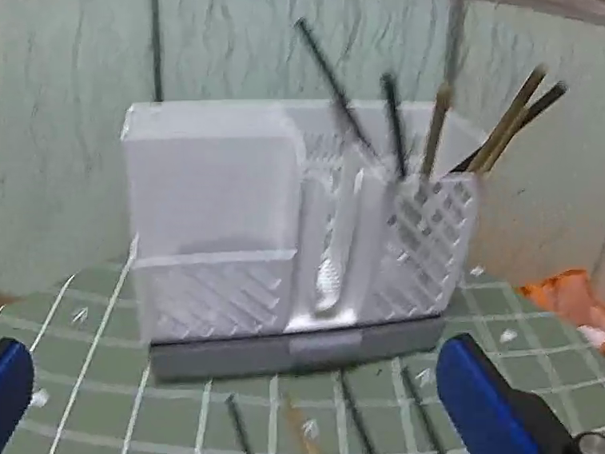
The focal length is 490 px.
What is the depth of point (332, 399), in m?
0.334
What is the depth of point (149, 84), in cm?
73.3
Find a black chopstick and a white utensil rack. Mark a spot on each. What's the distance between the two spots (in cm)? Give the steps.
Black chopstick: at (241, 436), depth ≈ 30.6 cm
White utensil rack: at (281, 248), depth ≈ 31.2 cm
Offset across the image ≈ 13.0 cm
Depth offset = 31.2 - 30.6 = 0.6 cm
Distance = sqrt(offset across the image^2 + depth offset^2) = sqrt(13.0^2 + 0.6^2) = 13.0 cm
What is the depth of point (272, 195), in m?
0.301
